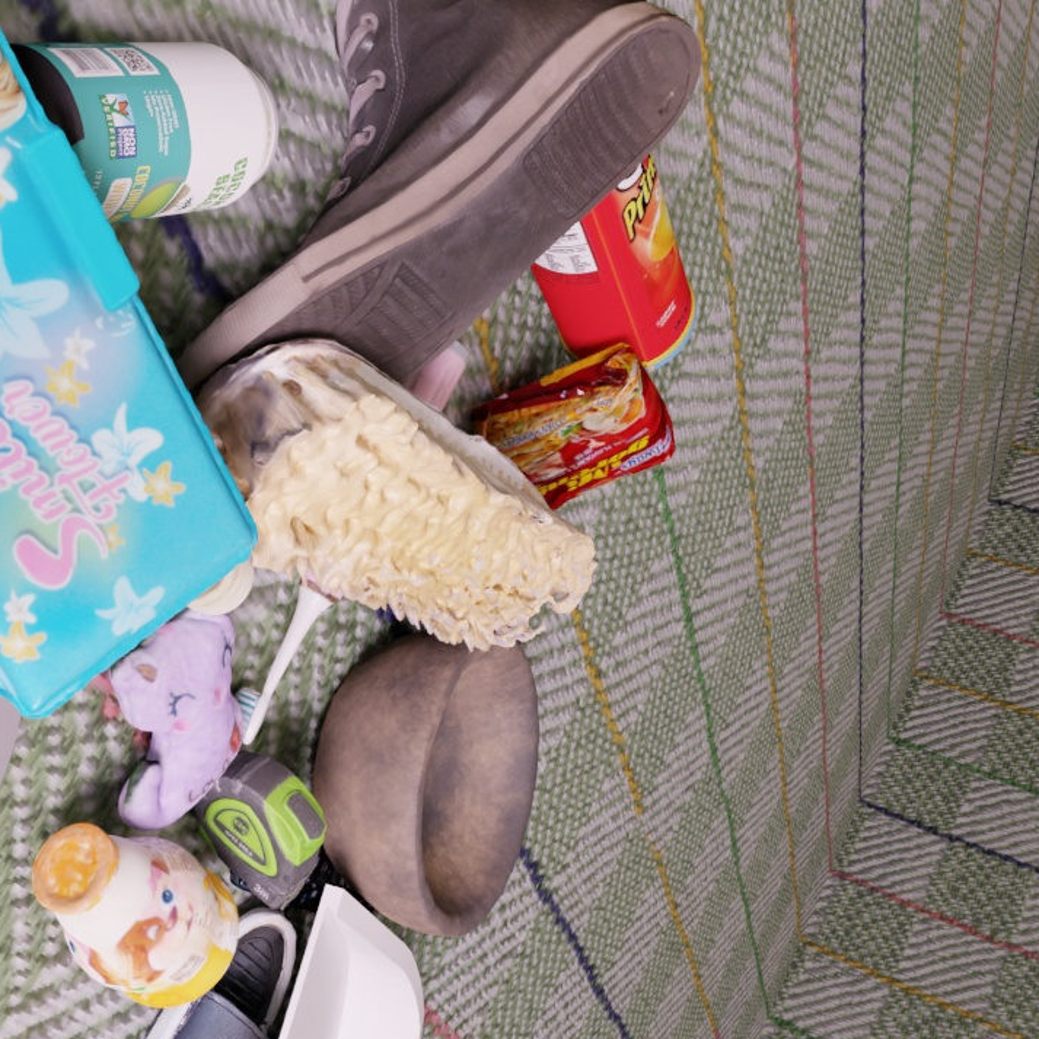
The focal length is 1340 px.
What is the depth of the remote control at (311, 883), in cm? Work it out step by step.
Edge pixels: (230, 875), (376, 911)
Physical size parallel to the image plane ~ 8.1 cm
Size in the image = sqrt((376 - 230)**2 + (911 - 875)**2) = 150 px
Depth = focal length * physical size / size in the image = 1340 * 8.1 / 150 = 72.4 cm
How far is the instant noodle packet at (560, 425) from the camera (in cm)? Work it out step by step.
Edge pixels: (476, 433), (640, 359)
Physical size parallel to the image plane ~ 10.3 cm
Size in the image = sqrt((640 - 476)**2 + (433 - 359)**2) = 180 px
Depth = focal length * physical size / size in the image = 1340 * 10.3 / 180 = 76.7 cm
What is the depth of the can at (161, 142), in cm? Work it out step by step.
Edge pixels: (40, 103), (276, 105)
Physical size parallel to the image plane ~ 7.6 cm
Size in the image = sqrt((276 - 40)**2 + (105 - 103)**2) = 236 px
Depth = focal length * physical size / size in the image = 1340 * 7.6 / 236 = 43.2 cm
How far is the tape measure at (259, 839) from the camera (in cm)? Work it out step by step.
Edge pixels: (207, 792), (312, 874)
Physical size parallel to the image plane ~ 6.2 cm
Size in the image = sqrt((312 - 207)**2 + (874 - 792)**2) = 133 px
Depth = focal length * physical size / size in the image = 1340 * 6.2 / 133 = 62.5 cm
